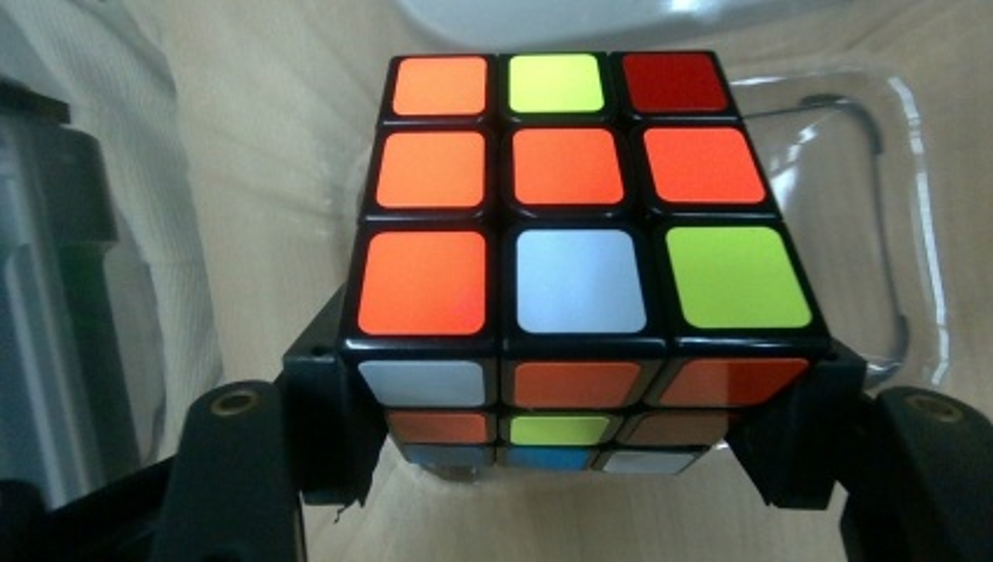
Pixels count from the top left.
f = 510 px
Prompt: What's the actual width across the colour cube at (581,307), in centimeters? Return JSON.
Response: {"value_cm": 6.3}

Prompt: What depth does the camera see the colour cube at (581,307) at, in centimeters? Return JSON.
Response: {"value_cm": 6.8}

